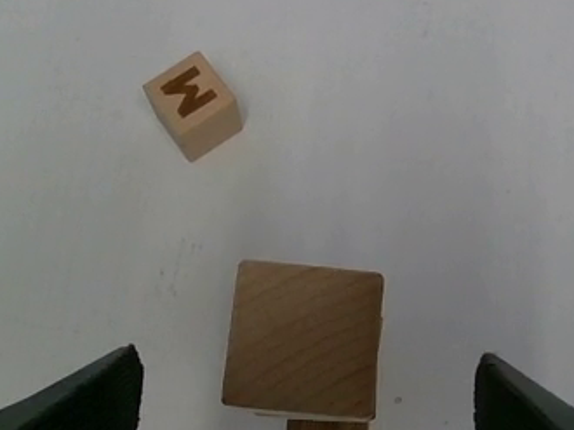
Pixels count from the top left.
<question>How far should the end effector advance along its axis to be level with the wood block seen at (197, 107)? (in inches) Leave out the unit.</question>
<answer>6.4</answer>
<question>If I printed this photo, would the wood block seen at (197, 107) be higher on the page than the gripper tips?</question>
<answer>yes</answer>
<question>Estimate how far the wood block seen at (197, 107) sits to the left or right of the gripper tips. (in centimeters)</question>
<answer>5.4 left</answer>
